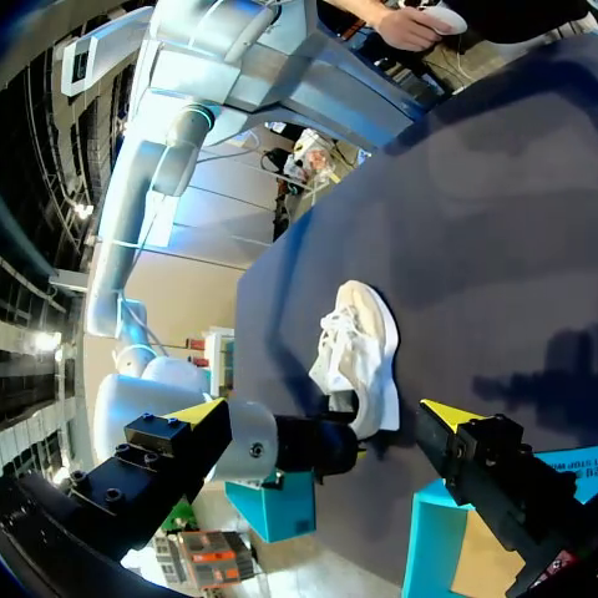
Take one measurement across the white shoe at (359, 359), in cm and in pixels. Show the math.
True span: about 12.4 cm
Edge pixels: (315, 360), (391, 359)
Apparent span = sqrt((391 - 315)^2 + (360 - 359)^2) = 76 px
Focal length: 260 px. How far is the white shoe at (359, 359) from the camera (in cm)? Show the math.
Distance from the camera = focal length * true span / apparent span = 260 * 12.4 / 76 = 42.4 cm
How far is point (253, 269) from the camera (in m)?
1.114
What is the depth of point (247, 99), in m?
0.527
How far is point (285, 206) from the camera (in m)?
2.844
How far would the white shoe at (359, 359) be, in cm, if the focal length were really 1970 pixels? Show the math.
Distance from the camera = focal length * true span / apparent span = 1970 * 12.4 / 76 = 321.4 cm
